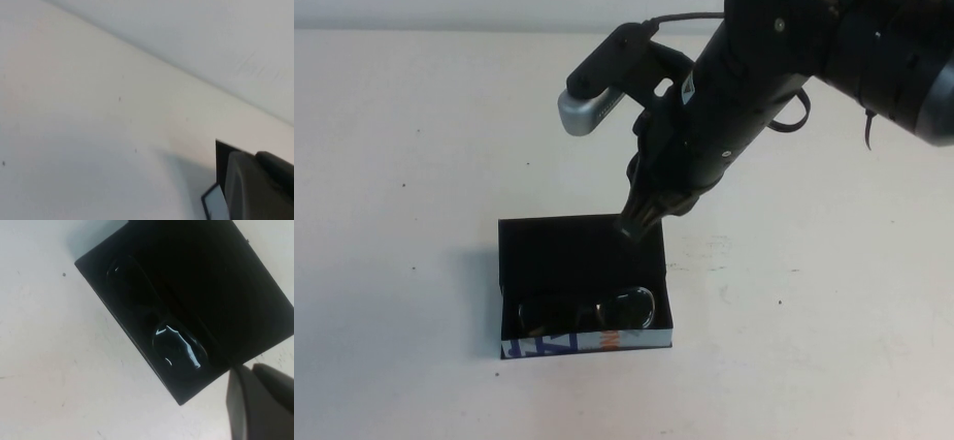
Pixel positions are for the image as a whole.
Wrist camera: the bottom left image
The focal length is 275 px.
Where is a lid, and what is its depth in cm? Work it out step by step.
Location: (220, 284)
Opposite edges: (129, 338), (251, 247)
Apparent size = √((251 - 129)² + (338 - 247)²) = 152 px
True size ≈ 13.3 cm
Distance = focal length · true size / apparent size = 275 · 13.3 / 152 = 24.1 cm
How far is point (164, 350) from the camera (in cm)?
25.6
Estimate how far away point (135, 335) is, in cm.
25.7
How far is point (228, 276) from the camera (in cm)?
24.4
